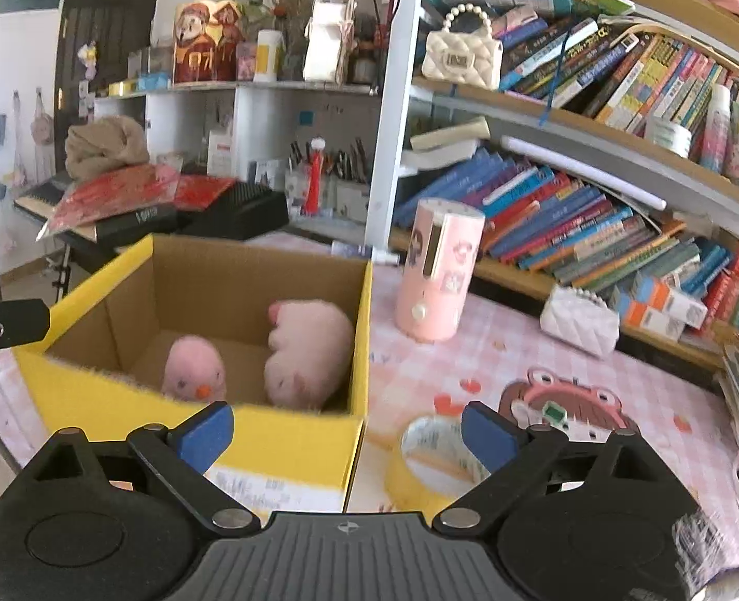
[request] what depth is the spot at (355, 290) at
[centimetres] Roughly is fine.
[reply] 37 cm
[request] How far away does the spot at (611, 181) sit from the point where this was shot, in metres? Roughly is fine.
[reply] 0.52 m
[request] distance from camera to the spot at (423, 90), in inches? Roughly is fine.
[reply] 24 in
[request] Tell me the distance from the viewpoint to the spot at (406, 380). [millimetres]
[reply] 402 mm
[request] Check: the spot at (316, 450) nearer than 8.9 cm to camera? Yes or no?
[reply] no
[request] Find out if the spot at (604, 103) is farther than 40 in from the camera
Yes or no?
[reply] no
